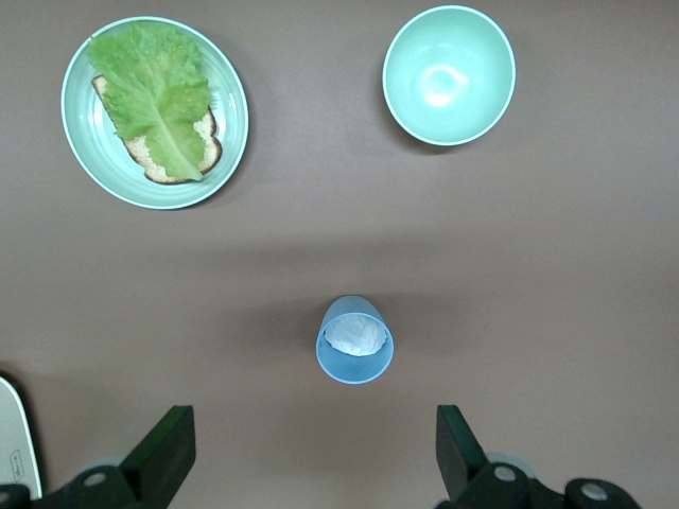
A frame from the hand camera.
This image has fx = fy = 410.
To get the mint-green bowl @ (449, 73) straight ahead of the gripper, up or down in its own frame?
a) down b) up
b)
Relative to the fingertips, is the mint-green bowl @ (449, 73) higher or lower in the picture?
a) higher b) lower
a)
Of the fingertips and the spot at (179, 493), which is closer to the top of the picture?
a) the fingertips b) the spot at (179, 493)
a)
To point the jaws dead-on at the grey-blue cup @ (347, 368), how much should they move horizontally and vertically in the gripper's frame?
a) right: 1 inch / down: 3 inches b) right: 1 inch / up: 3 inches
a)
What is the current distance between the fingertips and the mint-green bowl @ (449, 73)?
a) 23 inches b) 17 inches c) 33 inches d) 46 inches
b)
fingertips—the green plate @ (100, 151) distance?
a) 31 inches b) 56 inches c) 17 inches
c)
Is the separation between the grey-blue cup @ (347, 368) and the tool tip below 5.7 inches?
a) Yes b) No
b)
